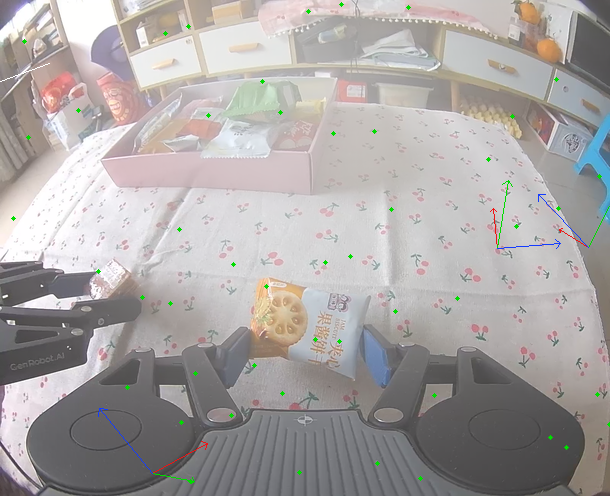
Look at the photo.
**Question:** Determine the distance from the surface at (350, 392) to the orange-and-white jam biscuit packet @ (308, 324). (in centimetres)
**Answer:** 5.4

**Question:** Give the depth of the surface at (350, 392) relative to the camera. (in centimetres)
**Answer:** 14.9

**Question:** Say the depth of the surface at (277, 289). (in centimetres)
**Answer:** 13.9

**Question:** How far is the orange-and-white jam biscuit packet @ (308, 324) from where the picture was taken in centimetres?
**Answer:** 13.0

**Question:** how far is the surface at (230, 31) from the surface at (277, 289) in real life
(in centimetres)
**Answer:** 109.9

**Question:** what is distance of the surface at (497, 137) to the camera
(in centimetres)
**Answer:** 28.2

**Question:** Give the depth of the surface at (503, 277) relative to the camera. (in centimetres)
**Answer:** 18.0

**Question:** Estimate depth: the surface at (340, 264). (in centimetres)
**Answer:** 20.2

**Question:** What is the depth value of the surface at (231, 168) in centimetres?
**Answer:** 23.6

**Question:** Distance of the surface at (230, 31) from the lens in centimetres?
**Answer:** 76.4

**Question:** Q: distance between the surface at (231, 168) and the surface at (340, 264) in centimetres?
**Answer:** 12.7

